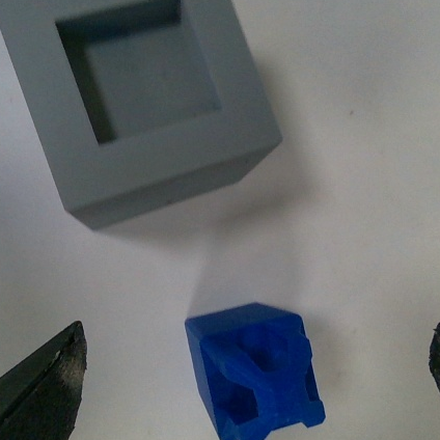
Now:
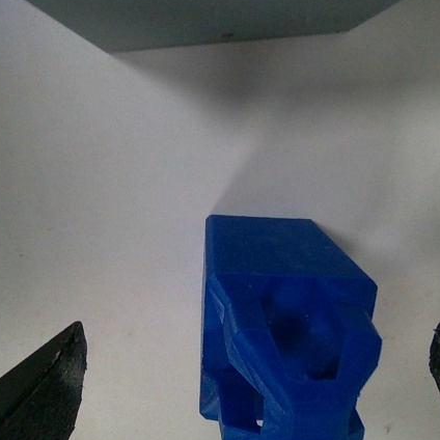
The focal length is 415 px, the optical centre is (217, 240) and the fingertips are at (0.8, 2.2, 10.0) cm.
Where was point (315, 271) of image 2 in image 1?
[262, 319]
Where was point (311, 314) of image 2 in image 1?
[269, 347]
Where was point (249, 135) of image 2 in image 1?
[198, 258]
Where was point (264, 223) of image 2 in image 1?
[225, 312]
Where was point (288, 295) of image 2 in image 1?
[251, 337]
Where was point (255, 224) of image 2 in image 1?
[219, 313]
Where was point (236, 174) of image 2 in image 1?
[196, 286]
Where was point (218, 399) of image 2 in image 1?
[229, 419]
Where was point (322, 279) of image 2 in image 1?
[267, 321]
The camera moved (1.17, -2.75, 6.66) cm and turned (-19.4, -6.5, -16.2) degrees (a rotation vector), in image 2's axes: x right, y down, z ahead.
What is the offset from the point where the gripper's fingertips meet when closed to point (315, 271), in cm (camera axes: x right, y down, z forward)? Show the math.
Same point in image 1: (262, 319)
Lens distortion: small
With the camera's turn undone = (262, 319) rotated by (19.4, 6.5, 16.2) degrees = (305, 195)
Shift in y = 195 - 271 = -76 px
Pixels from centre = 195 - 240 = -45 px
Depth = (focal length * move down - pixels from centre * move ahead) / shift = (415 * (-2.75) - (-45) * 6.66) / (-76) = (-1141.25 - (-299.7)) / (-76) = -841.55 / (-76) = 11.1 cm
Right of the camera = (x - centre x) * depth / focal length = (315 - 217) * 11.1 / 415 = 2.6 cm
Down from the camera = (y - centre y) * depth / focal length = (271 - 240) * 11.1 / 415 = 0.8 cm
From the fingertips = (right, down, depth) - fingertips = (2.6, 0.8, 11.1) - (0.8, 2.2, 10.0) = (1.8, -1.4, 1.1) cm
Between the fingers? no
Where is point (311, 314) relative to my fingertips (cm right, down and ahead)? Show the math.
Same point in image 1: (269, 347)
Lens distortion: small
With the camera's turn undone = (269, 347) rotated by (19.4, 6.5, 16.2) degrees = (303, 223)
Shift in y = 223 - 314 = -91 px
Pixels from centre = 223 - 240 = -17 px
Depth = (focal length * move down - pixels from centre * move ahead) / shift = (415 * (-2.75) - (-17) * 6.66) / (-91) = (-1141.25 - (-113.22)) / (-91) = -1028.03 / (-91) = 11.3 cm
Right of the camera = (x - centre x) * depth / focal length = (311 - 217) * 11.3 / 415 = 2.6 cm
Down from the camera = (y - centre y) * depth / focal length = (314 - 240) * 11.3 / 415 = 2.0 cm
From the fingertips = (right, down, depth) - fingertips = (2.6, 2.0, 11.3) - (0.8, 2.2, 10.0) = (1.8, -0.2, 1.3) cm
Between the fingers? maybe
